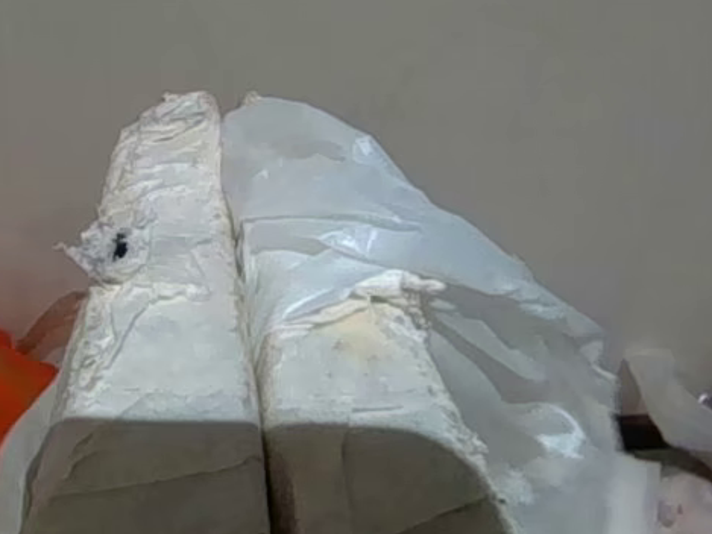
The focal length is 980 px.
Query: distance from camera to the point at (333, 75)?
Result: 27.6 inches
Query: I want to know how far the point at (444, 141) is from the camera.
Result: 30.1 inches
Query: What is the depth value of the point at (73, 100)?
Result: 26.3 inches
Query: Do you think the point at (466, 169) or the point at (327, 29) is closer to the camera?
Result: The point at (327, 29)
